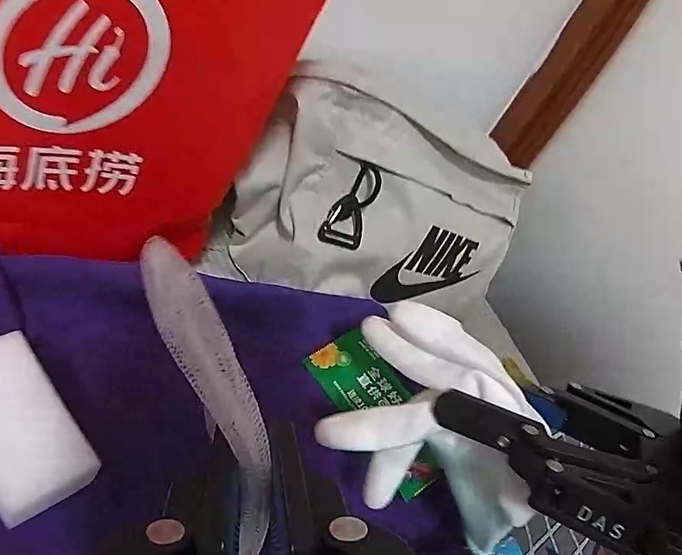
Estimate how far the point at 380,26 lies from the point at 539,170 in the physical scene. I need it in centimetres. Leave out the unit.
36.7

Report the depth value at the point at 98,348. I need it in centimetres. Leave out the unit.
24.6

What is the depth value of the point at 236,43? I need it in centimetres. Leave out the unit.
20.8

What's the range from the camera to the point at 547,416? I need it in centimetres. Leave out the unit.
22.3

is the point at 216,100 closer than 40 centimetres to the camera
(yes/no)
Yes

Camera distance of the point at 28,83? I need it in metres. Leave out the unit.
0.165

